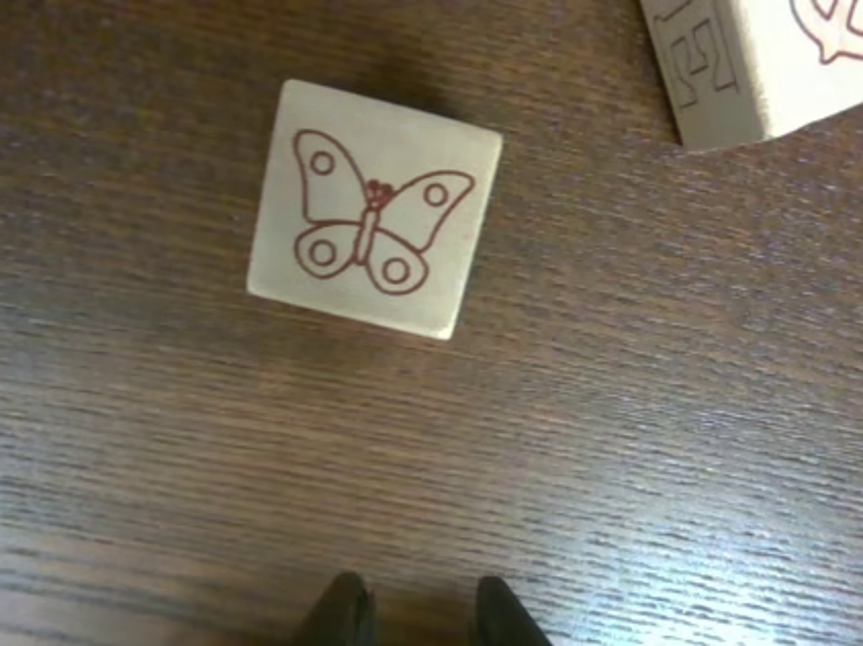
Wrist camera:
Question: move needed by the fingertips to reach the butterfly cube at (377, 209), gripper frame
Answer in a sentence.
Answer: The butterfly cube at (377, 209) is 0.2 inches to the left, 2.1 inches up and 0.8 inches forward.

Question: Give me the depth of the corner cube at (819, 60). Answer in a sentence.
Answer: It's about 3.4 inches away.

Question: Which side would I find the corner cube at (819, 60) on relative to my fingers, left or right? Tell me briefly.
Answer: Going by the photo, right.

Question: Measure how far the corner cube at (819, 60) sits above or below the gripper's centerline in the wrist view. Tell me briefly.
Answer: Around 2.8 inches up, I think.

